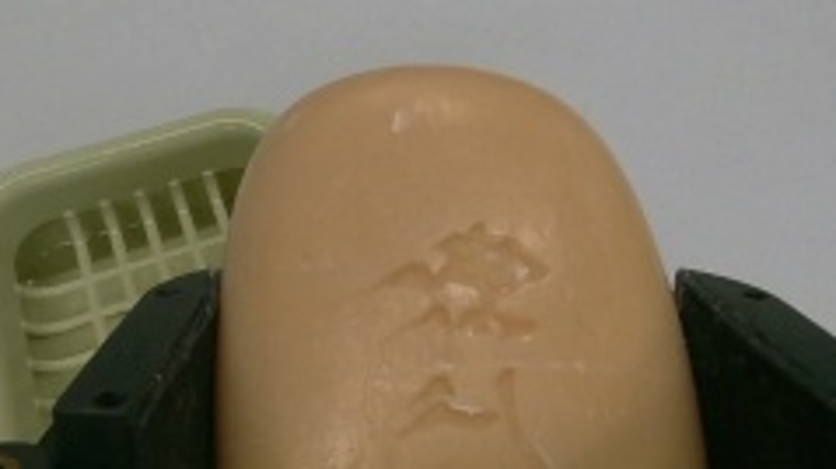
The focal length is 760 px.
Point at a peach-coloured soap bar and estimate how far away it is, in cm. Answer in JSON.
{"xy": [459, 460], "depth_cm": 7.2}
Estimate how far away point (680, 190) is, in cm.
21.8
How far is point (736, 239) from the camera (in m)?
0.21
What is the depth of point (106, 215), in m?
0.19
